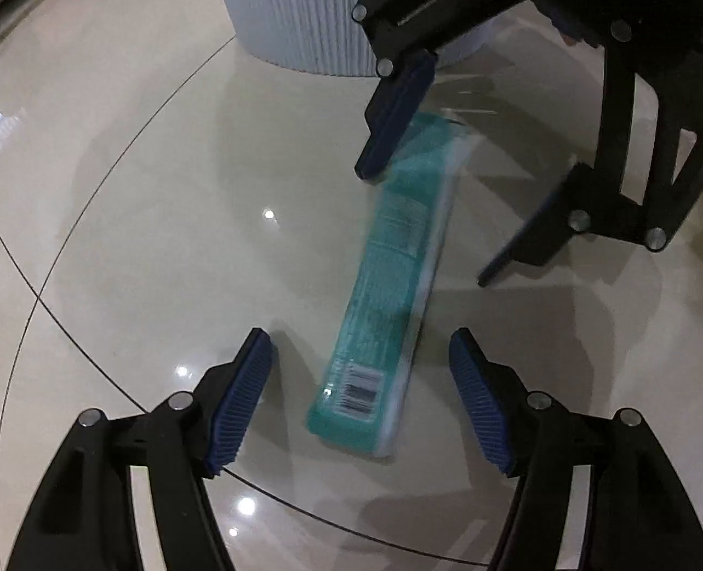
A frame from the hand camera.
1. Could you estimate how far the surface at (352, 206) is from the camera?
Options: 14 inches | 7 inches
7 inches
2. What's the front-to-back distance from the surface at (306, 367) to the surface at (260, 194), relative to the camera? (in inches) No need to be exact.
1 inch
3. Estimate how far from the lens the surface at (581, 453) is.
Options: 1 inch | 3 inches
3 inches
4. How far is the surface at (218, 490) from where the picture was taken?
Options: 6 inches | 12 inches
6 inches
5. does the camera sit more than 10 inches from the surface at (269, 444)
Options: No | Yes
No
